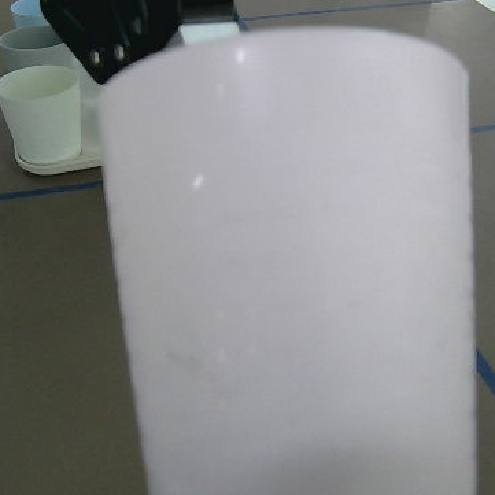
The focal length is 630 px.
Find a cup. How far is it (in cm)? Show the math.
Position in the image: (39, 96)
Edges: (35, 66), (42, 163)
Span in pixels = sqrt((42 - 35)**2 + (163 - 66)**2) = 97 px
Physical span ~ 9.5 cm
Depth = focal length * physical span / span in pixels = 630 * 9.5 / 97 = 61.7 cm
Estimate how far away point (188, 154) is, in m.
0.131
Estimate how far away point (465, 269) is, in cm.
14.8
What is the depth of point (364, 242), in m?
0.130
